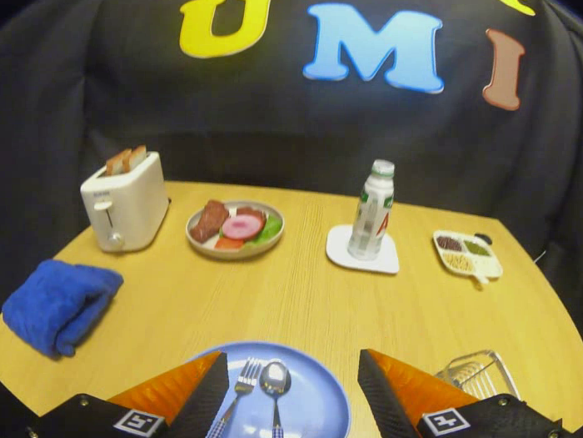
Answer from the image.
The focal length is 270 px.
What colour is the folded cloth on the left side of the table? The folded cloth is blue.
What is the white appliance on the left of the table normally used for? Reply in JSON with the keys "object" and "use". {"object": "toaster", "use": "toasting slices of bread"}
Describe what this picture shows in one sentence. A robot gripper with orange and black fingers faces a wooden table set with various food and kitchen items, in front of a dark cloth backdrop with colourful letters.
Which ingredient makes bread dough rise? Yeast
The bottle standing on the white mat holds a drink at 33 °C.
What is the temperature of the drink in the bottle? 33 °C
Can you tell how far pixel 125,370 is from the camera (centimeters)? Roughly is fine. Just the number. 24
